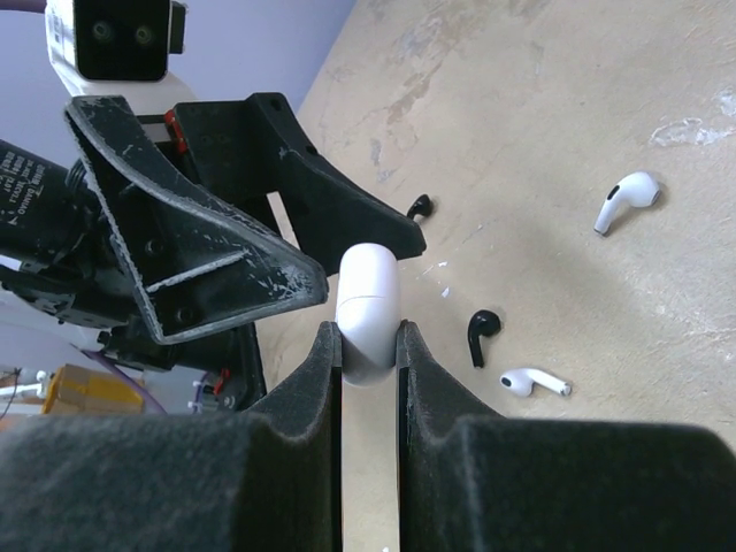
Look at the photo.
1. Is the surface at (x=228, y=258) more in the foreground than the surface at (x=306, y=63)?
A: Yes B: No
A: Yes
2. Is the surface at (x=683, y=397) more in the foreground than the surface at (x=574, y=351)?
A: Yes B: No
A: Yes
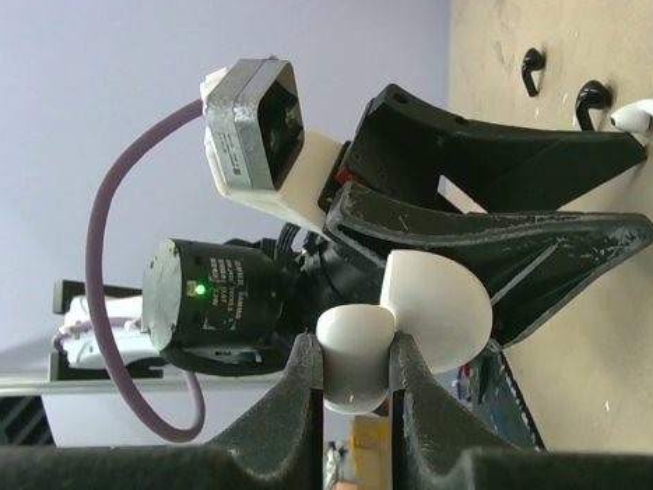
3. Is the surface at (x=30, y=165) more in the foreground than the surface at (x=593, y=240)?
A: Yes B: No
B: No
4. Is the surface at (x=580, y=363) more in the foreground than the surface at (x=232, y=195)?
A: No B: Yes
A: No
